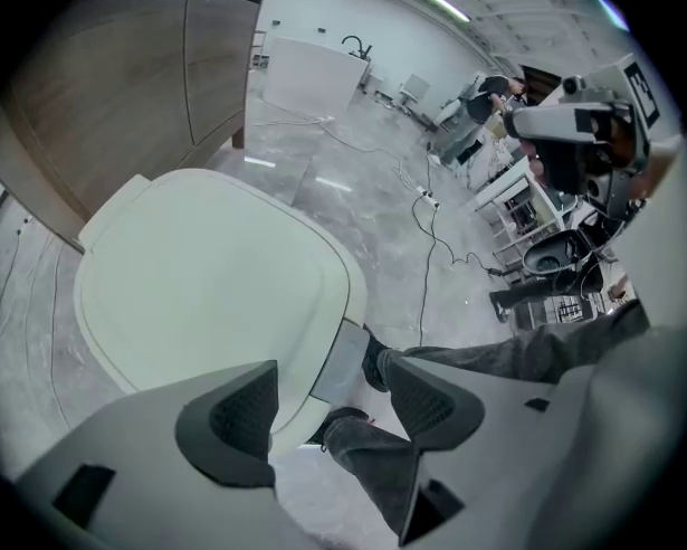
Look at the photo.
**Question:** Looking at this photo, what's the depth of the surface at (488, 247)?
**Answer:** 143.5 centimetres

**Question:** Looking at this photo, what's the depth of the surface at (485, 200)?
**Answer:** 181.4 centimetres

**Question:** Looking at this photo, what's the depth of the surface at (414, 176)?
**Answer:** 126.9 centimetres

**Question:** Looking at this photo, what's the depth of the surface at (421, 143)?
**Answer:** 197.0 centimetres

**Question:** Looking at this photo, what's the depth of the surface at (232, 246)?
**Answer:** 12.4 centimetres

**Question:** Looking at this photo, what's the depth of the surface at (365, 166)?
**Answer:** 101.4 centimetres

